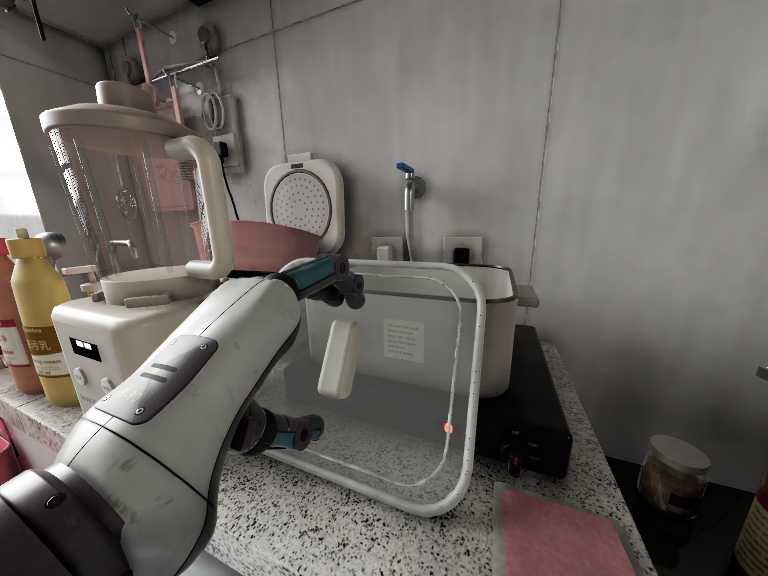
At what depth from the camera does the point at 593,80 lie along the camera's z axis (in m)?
0.457

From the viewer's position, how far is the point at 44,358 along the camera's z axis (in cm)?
36.8

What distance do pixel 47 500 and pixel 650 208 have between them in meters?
0.708

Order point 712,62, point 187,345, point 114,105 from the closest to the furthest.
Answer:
point 187,345, point 114,105, point 712,62

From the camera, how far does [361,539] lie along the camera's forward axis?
0.220 m

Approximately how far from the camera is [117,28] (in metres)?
0.807

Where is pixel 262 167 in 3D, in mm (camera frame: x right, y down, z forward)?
(-342, -339, 758)

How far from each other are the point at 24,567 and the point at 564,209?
2.162 ft

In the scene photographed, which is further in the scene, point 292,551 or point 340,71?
point 340,71

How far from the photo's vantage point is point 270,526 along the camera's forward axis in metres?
0.231

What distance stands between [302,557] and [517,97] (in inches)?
27.88

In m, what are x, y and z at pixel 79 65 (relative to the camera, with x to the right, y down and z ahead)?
(-0.961, -0.702, 0.850)

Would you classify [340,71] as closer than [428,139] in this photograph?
No

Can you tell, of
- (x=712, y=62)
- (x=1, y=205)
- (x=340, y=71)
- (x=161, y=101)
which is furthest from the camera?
(x=1, y=205)

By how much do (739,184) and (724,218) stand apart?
5.2cm

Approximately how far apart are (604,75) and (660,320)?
1.447ft

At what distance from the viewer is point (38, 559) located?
67 millimetres

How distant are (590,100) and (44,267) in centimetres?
86.5

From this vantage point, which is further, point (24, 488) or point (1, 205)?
point (1, 205)

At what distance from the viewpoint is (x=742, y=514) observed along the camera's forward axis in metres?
0.413

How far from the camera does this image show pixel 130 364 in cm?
27.0

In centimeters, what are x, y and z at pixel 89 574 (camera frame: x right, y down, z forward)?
(-8.0, 7.7, 7.3)

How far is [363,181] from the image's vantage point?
654mm
